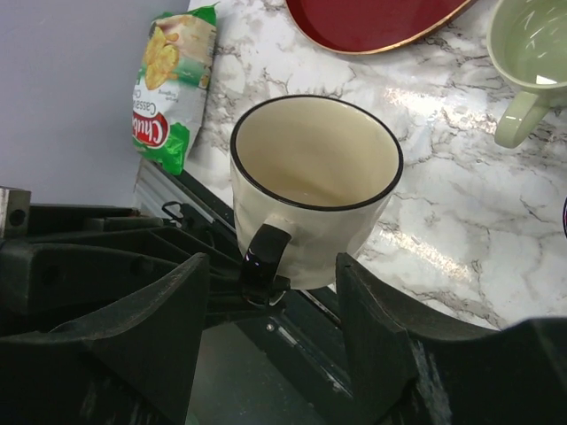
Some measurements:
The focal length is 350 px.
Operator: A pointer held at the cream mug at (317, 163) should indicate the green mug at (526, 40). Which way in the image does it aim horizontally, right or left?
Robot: right
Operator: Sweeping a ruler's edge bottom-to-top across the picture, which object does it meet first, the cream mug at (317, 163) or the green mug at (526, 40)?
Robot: the cream mug
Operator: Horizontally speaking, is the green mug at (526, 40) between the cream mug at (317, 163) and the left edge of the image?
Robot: no
